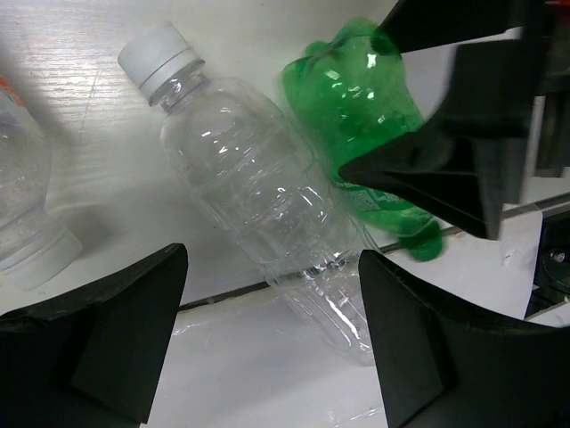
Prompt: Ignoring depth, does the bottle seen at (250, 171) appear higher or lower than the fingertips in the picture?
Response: higher

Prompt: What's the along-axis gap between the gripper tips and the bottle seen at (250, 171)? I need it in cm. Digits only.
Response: 3.5

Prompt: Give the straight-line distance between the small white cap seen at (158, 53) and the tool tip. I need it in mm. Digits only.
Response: 97

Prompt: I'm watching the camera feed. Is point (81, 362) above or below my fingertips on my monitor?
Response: below

